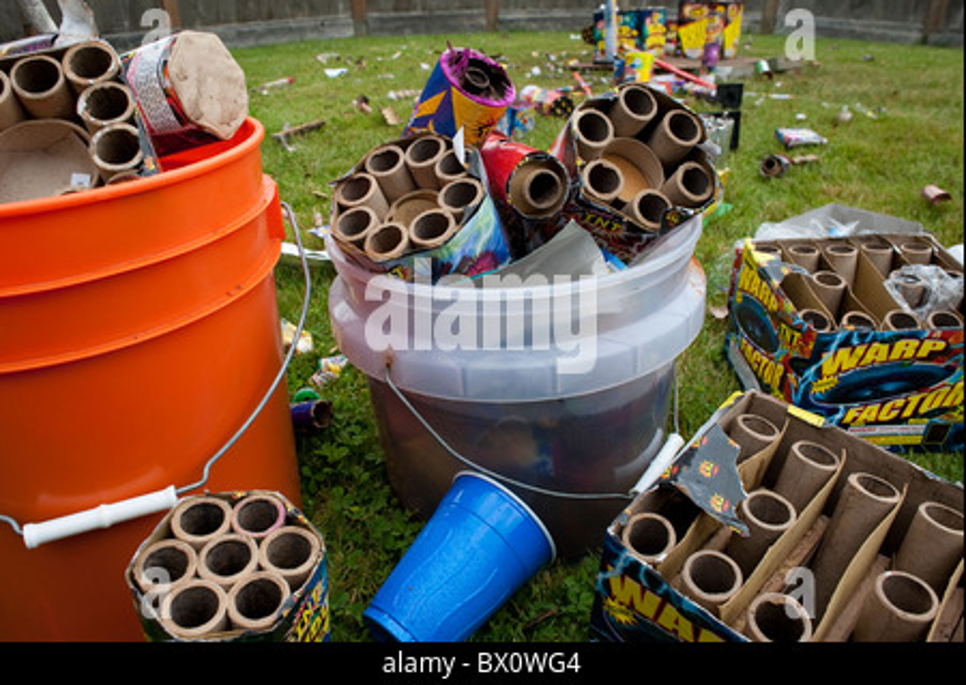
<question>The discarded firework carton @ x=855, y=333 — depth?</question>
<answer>77.1 centimeters.</answer>
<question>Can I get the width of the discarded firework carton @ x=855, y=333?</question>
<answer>21.5 centimeters.</answer>
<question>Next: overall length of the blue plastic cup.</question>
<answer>12.7 centimeters.</answer>
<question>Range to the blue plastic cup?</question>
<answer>61.9 centimeters.</answer>
